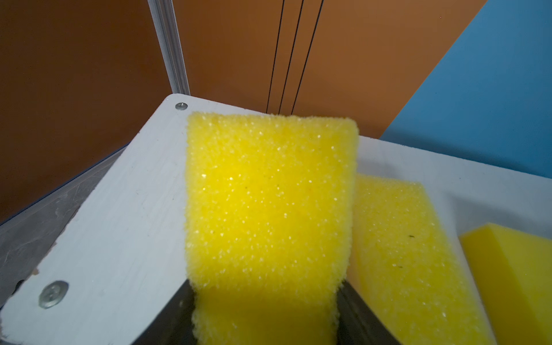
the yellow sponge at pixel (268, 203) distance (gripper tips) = 4.8 cm
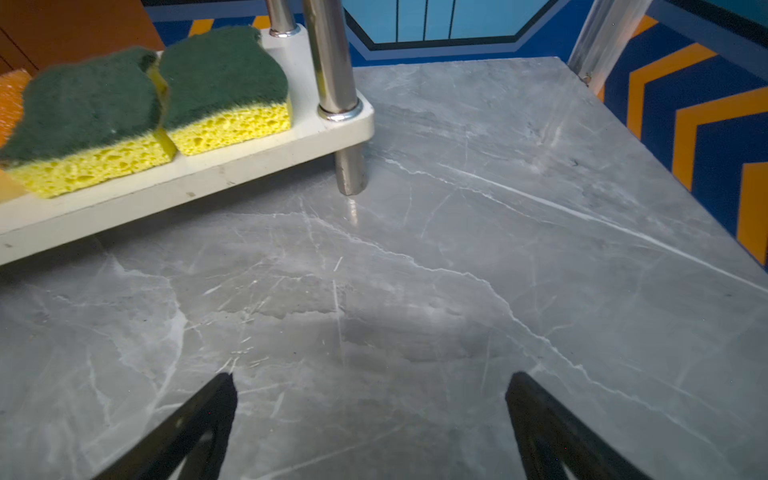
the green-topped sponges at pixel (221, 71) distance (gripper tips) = 18.3 cm
